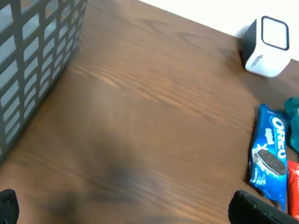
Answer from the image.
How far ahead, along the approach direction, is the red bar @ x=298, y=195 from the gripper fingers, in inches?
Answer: 7.2 in
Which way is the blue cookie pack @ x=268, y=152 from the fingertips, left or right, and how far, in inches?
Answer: Right by 9.4 in
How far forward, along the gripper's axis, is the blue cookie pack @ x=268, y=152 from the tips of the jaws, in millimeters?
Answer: 232 mm
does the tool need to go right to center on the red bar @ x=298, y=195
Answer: Yes
